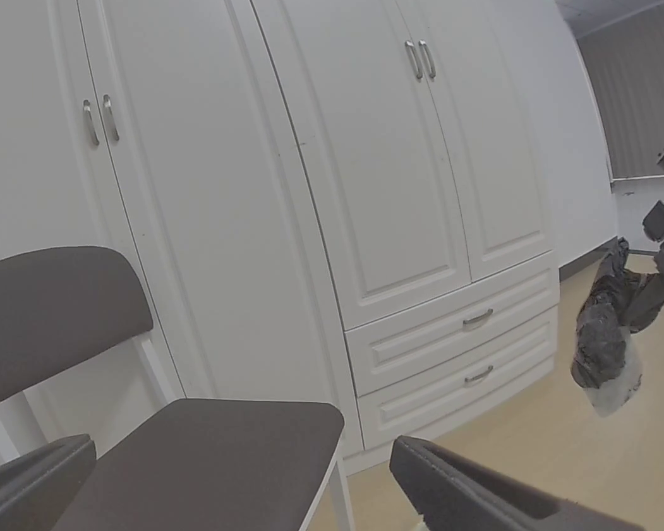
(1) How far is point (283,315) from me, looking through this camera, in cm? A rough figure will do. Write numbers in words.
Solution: seventy-three centimetres
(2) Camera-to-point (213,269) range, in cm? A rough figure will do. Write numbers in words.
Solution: sixty-six centimetres
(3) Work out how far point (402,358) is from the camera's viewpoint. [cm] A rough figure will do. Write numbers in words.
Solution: eighty-five centimetres
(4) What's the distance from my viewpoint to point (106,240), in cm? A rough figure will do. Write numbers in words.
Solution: fifty-seven centimetres
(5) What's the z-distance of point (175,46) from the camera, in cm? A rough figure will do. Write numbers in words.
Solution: fifty-nine centimetres
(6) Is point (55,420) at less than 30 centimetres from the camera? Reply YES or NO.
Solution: NO
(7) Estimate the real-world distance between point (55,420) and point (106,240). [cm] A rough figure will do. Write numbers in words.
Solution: forty-seven centimetres
